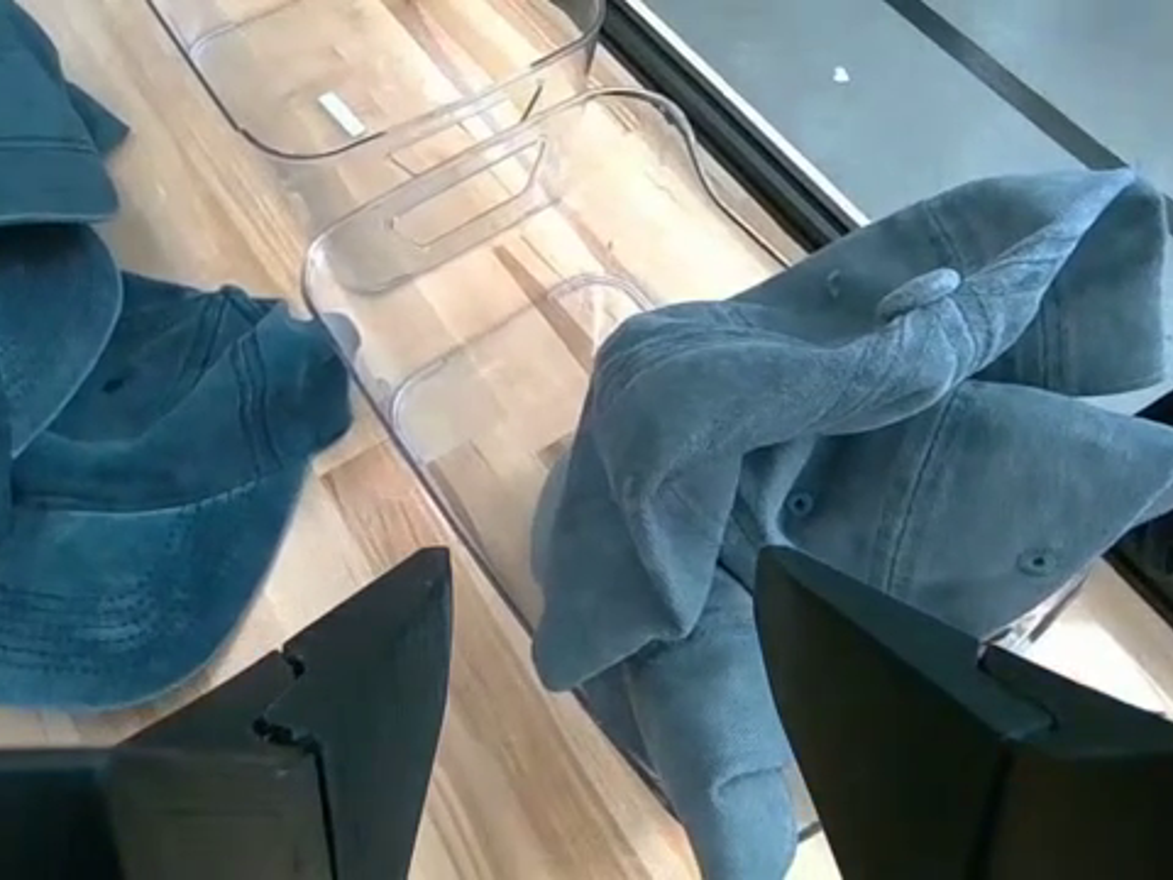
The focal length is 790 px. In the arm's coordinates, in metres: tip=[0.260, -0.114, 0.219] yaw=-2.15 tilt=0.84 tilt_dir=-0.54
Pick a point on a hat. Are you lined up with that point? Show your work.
Hat: at (64, 622)
Spot straight below the gripper: (597, 718)
Offset right in the image ≈ -0.201 m
Offset up in the image ≈ 0.042 m
Image right, in the arm's axes = (cos(yaw), sin(yaw)) = (cos(-2.15), sin(-2.15)) = (-0.547, -0.837)
Image up, in the arm's axes = (-sin(yaw), cos(yaw)) = (0.837, -0.547)
Move = offset right × image right + offset up × image up = -0.201 × (-0.547, -0.837) + 0.042 × (0.837, -0.547) = (0.145, 0.145) m
Goal = tip + move = (0.260, -0.114) + (0.145, 0.145) = (0.405, 0.031) m
Distance to move = √(0.145² + 0.145²) = 0.205 m
Lined up (within 0.02 m)? 0.205 ≥ 0.02, so no
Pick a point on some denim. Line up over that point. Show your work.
Denim: at (802, 426)
Spot straight below the gripper: (597, 718)
Offset right in the image ≈ 0.041 m
Offset up in the image ≈ 0.043 m
Image right, in the arm's axes = (cos(yaw), sin(yaw)) = (cos(-2.15), sin(-2.15)) = (-0.547, -0.837)
Image up, in the arm's axes = (-sin(yaw), cos(yaw)) = (0.837, -0.547)
Move = offset right × image right + offset up × image up = 0.041 × (-0.547, -0.837) + 0.043 × (0.837, -0.547) = (0.014, -0.058) m
Goal = tip + move = (0.260, -0.114) + (0.014, -0.058) = (0.274, -0.172) m
Distance to move = √(0.014² + (-0.058)²) = 0.060 m
Lined up to begin with (within 0.02 m)? 0.060 ≥ 0.02, so no
